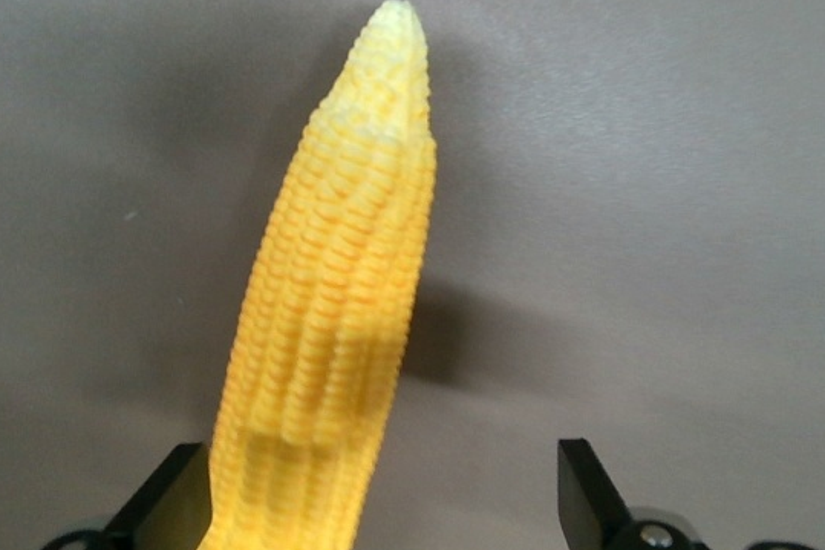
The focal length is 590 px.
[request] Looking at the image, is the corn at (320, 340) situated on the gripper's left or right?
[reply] left
